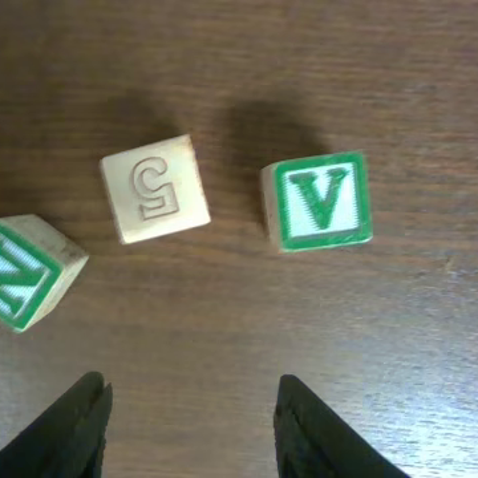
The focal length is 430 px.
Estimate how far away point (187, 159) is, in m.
0.141
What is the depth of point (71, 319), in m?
0.182
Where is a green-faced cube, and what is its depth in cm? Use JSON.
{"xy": [315, 186], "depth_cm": 14.0}
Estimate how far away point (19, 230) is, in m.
0.149
